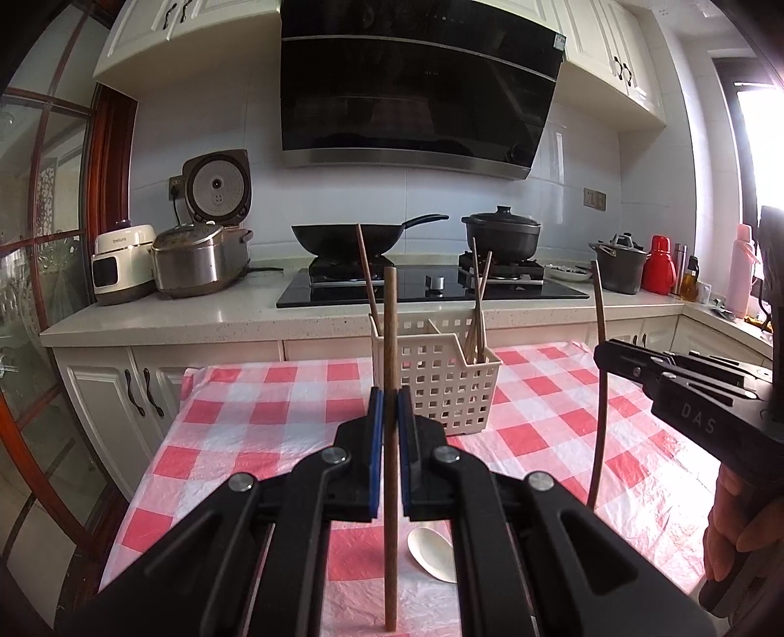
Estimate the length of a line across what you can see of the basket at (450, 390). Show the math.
Physical span: about 16.1 cm
Edge pixels: (447, 311), (452, 435)
Span in pixels = sqrt((452 - 447)^2 + (435 - 311)^2) = 124 px
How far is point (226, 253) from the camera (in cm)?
72.6
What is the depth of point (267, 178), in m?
0.945
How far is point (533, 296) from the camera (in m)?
0.708
